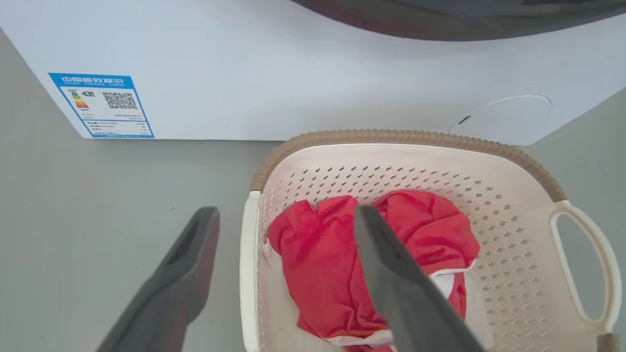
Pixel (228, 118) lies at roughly 0.359 meters from the camera.
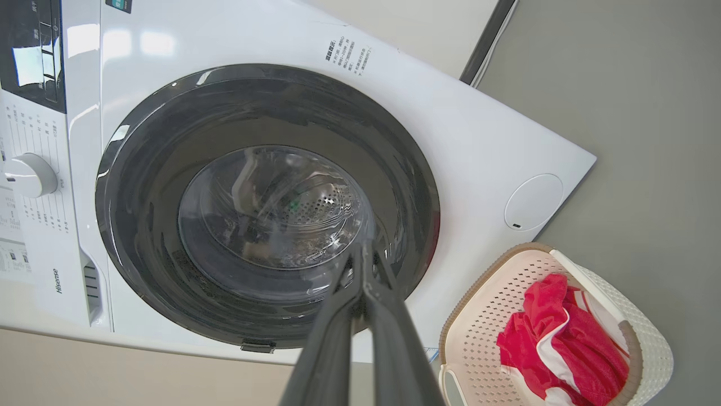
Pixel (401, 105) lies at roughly 0.353 meters from the camera.
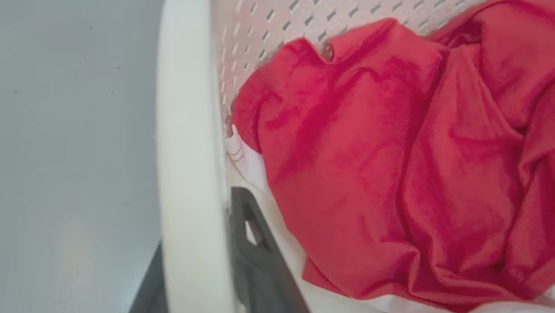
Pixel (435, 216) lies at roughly 0.197 meters from the camera.
